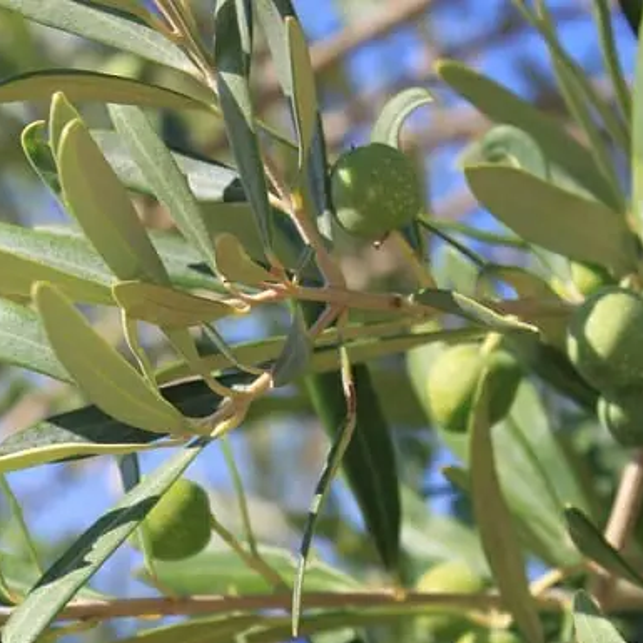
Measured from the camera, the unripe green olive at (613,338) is 40.7 centimetres away.
